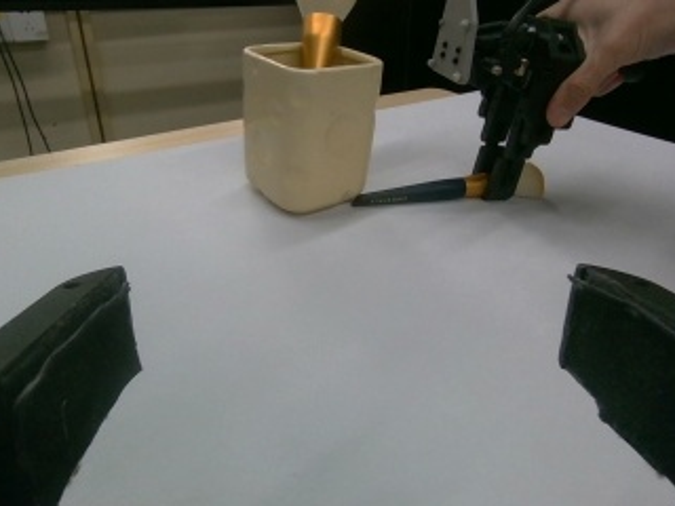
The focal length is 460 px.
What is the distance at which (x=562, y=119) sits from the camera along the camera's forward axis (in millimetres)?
337

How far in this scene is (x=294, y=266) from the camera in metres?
0.297

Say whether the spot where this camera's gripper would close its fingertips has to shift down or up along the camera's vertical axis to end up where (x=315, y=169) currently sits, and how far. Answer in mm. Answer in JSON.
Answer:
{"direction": "up", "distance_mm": 67}

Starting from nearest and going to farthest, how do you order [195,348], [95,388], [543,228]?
[95,388]
[195,348]
[543,228]

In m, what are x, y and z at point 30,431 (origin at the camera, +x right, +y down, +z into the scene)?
(-0.041, 0.024, 0.058)

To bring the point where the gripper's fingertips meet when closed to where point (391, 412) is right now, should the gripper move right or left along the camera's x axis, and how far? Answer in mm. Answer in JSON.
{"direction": "right", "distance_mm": 24}

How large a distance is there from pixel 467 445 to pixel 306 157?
206mm

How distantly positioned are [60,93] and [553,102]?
4.512ft

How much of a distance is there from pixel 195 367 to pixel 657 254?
338 millimetres

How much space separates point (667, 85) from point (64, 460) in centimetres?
117.7

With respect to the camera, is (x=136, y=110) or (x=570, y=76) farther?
(x=136, y=110)

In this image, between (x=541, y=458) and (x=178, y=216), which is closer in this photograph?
(x=541, y=458)

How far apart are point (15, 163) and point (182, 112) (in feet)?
3.962

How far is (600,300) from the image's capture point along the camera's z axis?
0.273 feet

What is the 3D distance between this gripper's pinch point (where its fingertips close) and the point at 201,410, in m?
0.124

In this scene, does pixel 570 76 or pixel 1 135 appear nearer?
pixel 570 76

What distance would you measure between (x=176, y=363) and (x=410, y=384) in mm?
116

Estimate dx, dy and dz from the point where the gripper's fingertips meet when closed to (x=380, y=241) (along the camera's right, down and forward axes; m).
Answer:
(0.030, -0.016, 0.219)

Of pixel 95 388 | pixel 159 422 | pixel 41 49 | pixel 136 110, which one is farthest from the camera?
pixel 136 110

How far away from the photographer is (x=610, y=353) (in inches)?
3.20

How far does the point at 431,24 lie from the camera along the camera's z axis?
1.413 m

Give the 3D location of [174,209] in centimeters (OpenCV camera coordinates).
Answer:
(-12.5, -3.3, 34.2)

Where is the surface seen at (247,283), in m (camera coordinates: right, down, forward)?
(-0.055, 0.019, 0.278)

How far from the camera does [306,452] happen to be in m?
0.190

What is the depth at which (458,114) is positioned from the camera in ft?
1.973

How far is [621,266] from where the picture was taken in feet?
1.104

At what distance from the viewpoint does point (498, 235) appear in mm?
356
